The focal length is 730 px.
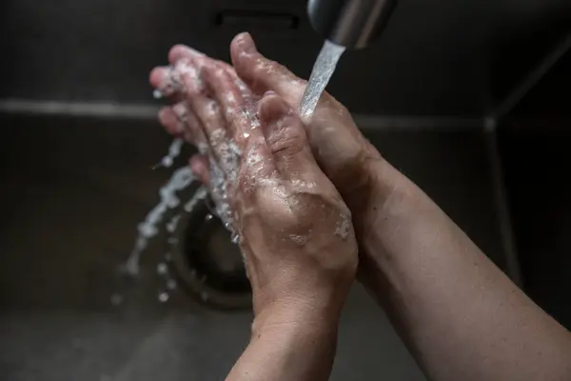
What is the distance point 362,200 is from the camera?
0.69 m

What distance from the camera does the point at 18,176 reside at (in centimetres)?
96

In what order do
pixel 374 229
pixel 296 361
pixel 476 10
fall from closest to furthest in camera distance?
pixel 296 361 < pixel 374 229 < pixel 476 10

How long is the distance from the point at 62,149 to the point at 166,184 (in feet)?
0.48

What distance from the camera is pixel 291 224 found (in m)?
0.62

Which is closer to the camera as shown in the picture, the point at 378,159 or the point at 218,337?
the point at 378,159

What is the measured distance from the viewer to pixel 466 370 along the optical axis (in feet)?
2.02

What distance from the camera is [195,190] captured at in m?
0.98

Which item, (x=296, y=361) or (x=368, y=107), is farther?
(x=368, y=107)

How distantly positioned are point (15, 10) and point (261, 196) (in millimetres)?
389

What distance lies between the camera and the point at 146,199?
97 centimetres

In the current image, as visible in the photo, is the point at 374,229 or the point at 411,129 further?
the point at 411,129

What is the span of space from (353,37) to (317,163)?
0.82 feet

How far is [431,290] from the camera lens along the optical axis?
0.65 meters

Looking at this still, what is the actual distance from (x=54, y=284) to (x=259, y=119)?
15.6 inches

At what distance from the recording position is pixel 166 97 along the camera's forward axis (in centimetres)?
96

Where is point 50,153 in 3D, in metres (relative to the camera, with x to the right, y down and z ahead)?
(-0.31, -0.05, 0.97)

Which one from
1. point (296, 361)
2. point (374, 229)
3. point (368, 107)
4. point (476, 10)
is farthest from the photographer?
point (368, 107)

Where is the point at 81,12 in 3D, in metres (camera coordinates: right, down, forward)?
(-0.23, -0.20, 0.84)

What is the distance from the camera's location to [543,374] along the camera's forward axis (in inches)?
23.2

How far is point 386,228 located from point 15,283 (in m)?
0.48

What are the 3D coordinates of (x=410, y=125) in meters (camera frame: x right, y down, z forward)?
(0.18, -0.09, 1.06)
